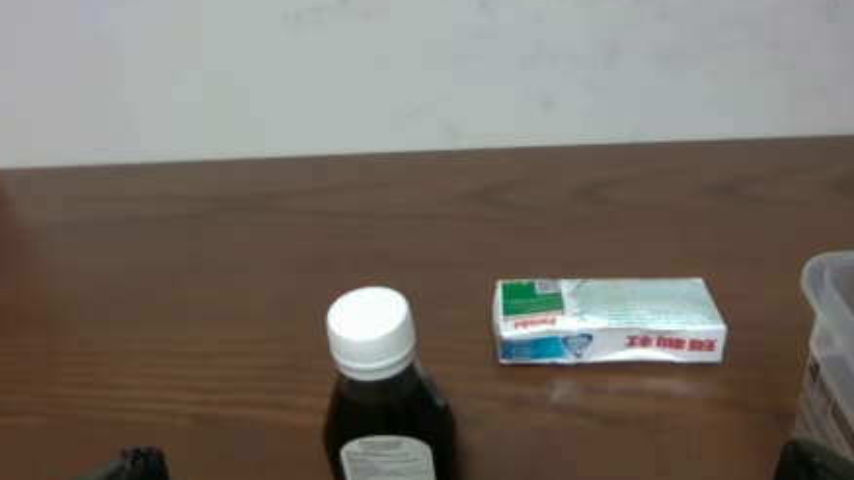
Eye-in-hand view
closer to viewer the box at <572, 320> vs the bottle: the bottle
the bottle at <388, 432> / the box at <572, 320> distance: 136mm
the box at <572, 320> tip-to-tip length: 119mm
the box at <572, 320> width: 46mm
